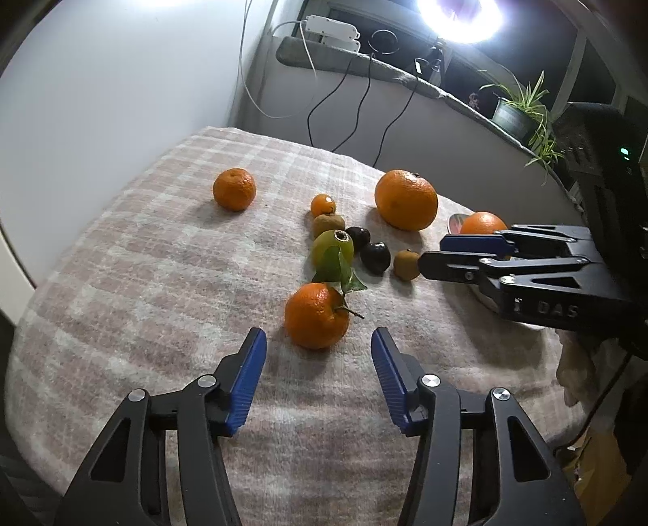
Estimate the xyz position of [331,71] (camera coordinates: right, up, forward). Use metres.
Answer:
(0.030, 0.468, 0.454)

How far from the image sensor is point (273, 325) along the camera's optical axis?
0.15m

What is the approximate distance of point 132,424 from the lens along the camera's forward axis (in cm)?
4.7

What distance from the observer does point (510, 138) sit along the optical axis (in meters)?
0.51

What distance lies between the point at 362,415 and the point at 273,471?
0.06m

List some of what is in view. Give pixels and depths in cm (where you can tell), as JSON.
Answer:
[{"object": "potted plant", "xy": [518, 113]}, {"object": "leafy mandarin", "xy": [316, 314], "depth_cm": 12.9}, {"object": "ledge", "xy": [405, 76], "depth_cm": 44.9}, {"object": "white wall", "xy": [101, 80]}, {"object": "bright lamp", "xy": [461, 16]}]

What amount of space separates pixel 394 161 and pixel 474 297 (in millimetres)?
523

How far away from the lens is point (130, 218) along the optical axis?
16.6cm

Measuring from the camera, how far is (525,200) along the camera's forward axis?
0.64m

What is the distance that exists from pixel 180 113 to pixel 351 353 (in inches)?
15.13

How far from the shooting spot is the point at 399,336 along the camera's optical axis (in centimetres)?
16.6

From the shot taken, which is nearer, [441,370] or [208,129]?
[441,370]

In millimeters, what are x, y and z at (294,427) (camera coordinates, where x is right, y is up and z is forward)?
(-13, -81, 108)

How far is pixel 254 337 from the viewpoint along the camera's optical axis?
0.350ft

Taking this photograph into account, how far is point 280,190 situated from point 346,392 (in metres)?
0.20

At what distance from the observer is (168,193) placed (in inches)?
7.91

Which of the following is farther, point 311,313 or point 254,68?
point 254,68
